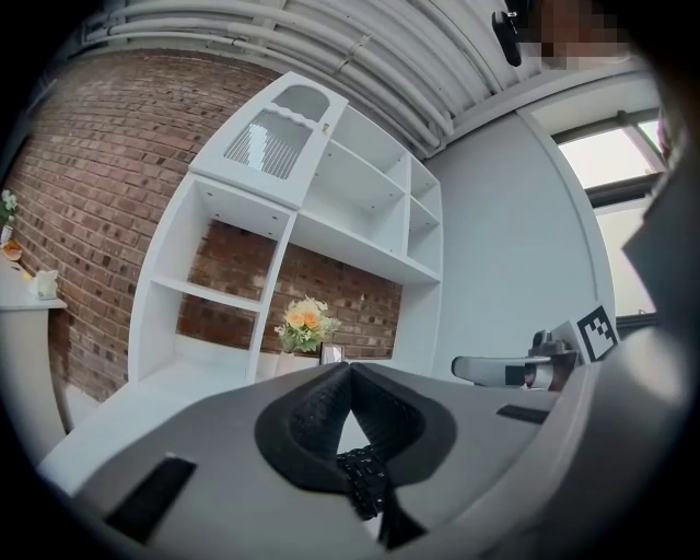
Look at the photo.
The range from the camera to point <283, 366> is 0.433 m.
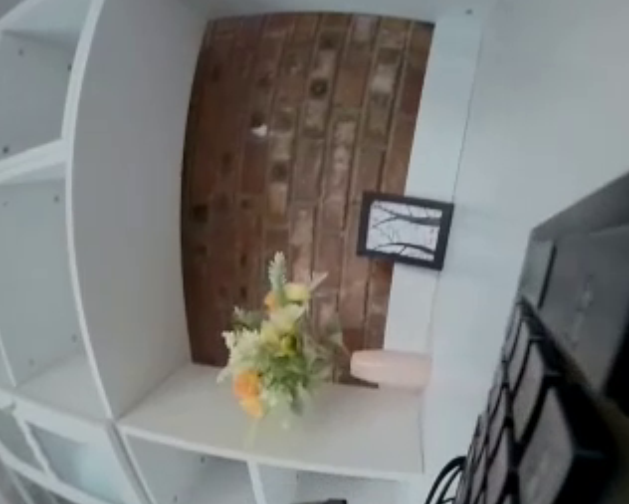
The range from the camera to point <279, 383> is 0.365 m.
